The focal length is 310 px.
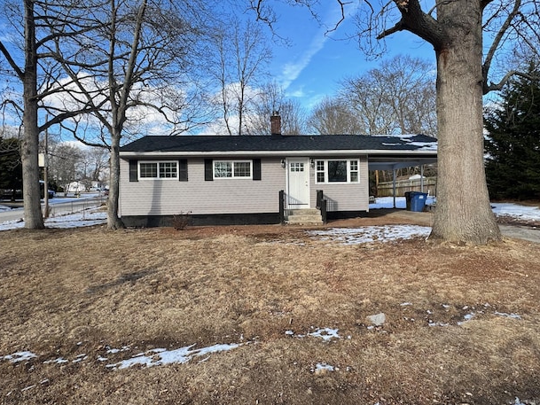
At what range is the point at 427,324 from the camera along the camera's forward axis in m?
3.00

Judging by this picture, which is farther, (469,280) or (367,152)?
(367,152)

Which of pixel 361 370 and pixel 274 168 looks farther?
pixel 274 168

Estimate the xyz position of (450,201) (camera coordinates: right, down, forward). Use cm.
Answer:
(325, -1, 560)

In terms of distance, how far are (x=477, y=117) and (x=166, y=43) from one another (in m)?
9.84

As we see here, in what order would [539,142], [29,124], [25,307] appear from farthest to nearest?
[539,142] > [29,124] > [25,307]

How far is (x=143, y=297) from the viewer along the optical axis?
3.92m

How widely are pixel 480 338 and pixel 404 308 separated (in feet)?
2.47

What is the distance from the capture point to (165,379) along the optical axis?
7.27 ft

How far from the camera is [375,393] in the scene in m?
2.03

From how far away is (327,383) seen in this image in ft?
7.00

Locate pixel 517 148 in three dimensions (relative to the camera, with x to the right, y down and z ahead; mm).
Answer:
(12768, -2787, 16031)

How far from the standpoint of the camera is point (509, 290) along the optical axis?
12.4 feet

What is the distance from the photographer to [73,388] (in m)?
2.16

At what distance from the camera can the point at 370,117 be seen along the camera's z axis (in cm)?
3112

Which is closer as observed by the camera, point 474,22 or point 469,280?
point 469,280

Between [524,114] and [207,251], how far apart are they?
1763cm

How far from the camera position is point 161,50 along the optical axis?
11061mm

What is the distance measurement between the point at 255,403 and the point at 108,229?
32.8ft

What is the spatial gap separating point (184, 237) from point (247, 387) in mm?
6780

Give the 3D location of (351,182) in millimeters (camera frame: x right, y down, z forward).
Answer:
(3238, -806, 12367)

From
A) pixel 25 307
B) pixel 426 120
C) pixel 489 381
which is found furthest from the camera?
pixel 426 120

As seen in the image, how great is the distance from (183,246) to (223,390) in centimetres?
521
